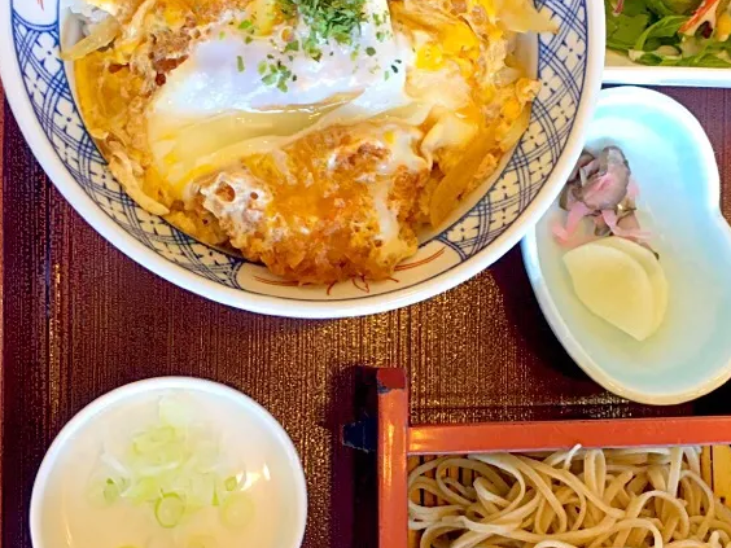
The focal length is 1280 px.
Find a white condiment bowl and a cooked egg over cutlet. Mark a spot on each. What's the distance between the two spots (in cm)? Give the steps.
White condiment bowl: at (682, 250), depth ~ 42.0 cm
Cooked egg over cutlet: at (298, 35), depth ~ 34.2 cm
Offset across the image ~ 12.8 cm
Depth offset = 42.0 - 34.2 = 7.8 cm
Straight-line distance = sqrt(offset across the image**2 + depth offset**2) = sqrt(12.8**2 + 7.8**2) = 15.0 cm
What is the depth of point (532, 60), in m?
0.363
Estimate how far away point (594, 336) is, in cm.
40.5
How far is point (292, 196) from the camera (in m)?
0.346
